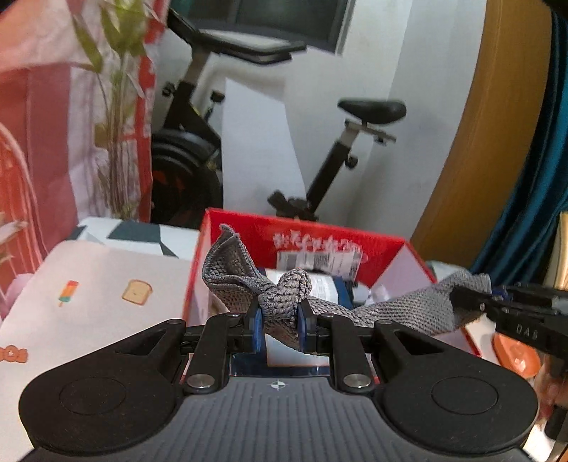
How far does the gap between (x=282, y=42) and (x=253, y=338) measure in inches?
47.02

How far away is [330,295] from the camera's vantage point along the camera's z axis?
0.325 m

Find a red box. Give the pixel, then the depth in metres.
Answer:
[320, 231], 0.367 metres

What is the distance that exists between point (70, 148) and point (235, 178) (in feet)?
1.773

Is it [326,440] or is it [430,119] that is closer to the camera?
[326,440]

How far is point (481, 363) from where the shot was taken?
55mm

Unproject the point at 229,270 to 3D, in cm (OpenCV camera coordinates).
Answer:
(-3.0, 1.9, 16.3)

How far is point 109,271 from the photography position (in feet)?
1.197

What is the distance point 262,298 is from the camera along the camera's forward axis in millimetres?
140

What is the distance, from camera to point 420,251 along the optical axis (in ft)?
2.522

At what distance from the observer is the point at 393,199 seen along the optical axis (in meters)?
0.977

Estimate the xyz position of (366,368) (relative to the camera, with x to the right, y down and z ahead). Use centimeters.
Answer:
(2.4, 3.6, 6.5)

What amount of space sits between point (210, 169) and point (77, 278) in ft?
2.082

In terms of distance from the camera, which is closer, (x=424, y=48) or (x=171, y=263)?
(x=171, y=263)

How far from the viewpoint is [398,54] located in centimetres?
91.2

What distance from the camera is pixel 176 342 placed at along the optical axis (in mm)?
84

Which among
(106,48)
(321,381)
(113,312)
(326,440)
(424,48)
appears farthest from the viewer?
(424,48)

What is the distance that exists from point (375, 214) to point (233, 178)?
2.086 ft
